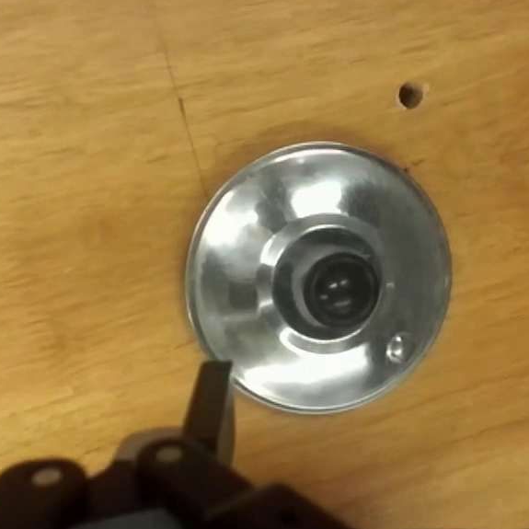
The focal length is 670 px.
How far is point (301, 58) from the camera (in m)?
0.234
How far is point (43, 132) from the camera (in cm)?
22.2
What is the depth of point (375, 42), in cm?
23.8
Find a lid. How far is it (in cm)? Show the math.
Pixel: (237, 294)
Endpoints: (226, 184), (412, 369)
Size in the image = √((412 - 226)² + (369 - 184)²) = 262 px
True size ≈ 9.7 cm
Depth = focal length × true size / size in the image = 670 × 9.7 / 262 = 24.8 cm
